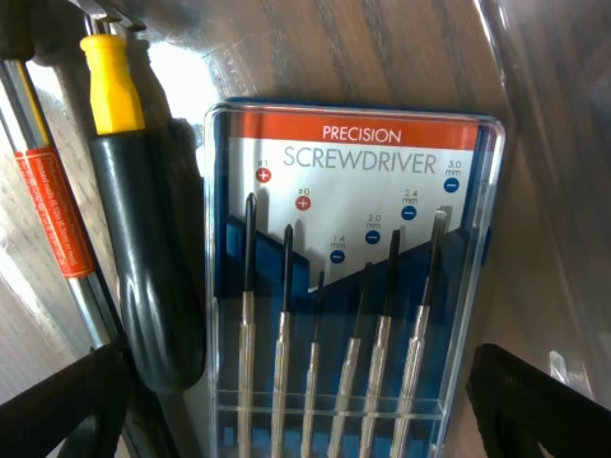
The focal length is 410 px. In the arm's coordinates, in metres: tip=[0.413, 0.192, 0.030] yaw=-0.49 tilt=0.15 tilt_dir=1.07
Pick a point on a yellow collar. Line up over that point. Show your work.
Yellow collar: at (115, 92)
Going straight down, the gripper lands at: (296, 316)
Gap right in the picture ≈ -0.046 m
Gap up in the picture ≈ 0.064 m
Picture right, in the arm's axes = (cos(yaw), sin(yaw)) = (cos(-0.49), sin(-0.49)) = (0.882, -0.471)
Picture up, in the arm's axes = (-sin(yaw), cos(yaw)) = (0.471, 0.882)
Move = gap right × picture right + gap up × picture up = -0.046 × (0.882, -0.471) + 0.064 × (0.471, 0.882) = (-0.010, 0.078) m
Target = tip + move = (0.413, 0.192) + (-0.010, 0.078) = (0.403, 0.270) m
Length of the move = √((-0.010)² + 0.078²) = 0.079 m
Lined up already (within 0.02 m)? 0.079 ≥ 0.02, so no
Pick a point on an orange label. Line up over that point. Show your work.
Orange label: at (54, 218)
Going straight down, the gripper lands at: (296, 316)
Gap right in the picture ≈ -0.063 m
Gap up in the picture ≈ 0.032 m
Picture right, in the arm's axes = (cos(yaw), sin(yaw)) = (cos(-0.49), sin(-0.49)) = (0.882, -0.471)
Picture up, in the arm's axes = (-sin(yaw), cos(yaw)) = (0.471, 0.882)
Move = gap right × picture right + gap up × picture up = -0.063 × (0.882, -0.471) + 0.032 × (0.471, 0.882) = (-0.040, 0.058) m
Target = tip + move = (0.413, 0.192) + (-0.040, 0.058) = (0.373, 0.250) m
Length of the move = √((-0.040)² + 0.058²) = 0.070 m
Lined up already (within 0.02 m)? 0.070 ≥ 0.02, so no
